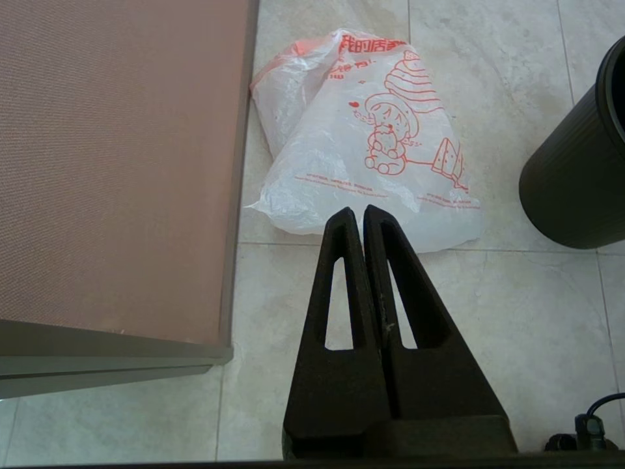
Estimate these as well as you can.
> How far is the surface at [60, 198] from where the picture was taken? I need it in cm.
Roughly 24.3 cm.
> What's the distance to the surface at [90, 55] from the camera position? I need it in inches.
Looks like 10.6 in.
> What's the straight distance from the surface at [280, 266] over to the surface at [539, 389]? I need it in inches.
I get 17.7 in.
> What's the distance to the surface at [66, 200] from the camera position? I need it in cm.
Roughly 24.9 cm from the viewpoint.
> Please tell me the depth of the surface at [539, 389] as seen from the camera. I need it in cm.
It's 64.7 cm away.
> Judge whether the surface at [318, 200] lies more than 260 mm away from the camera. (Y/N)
Y
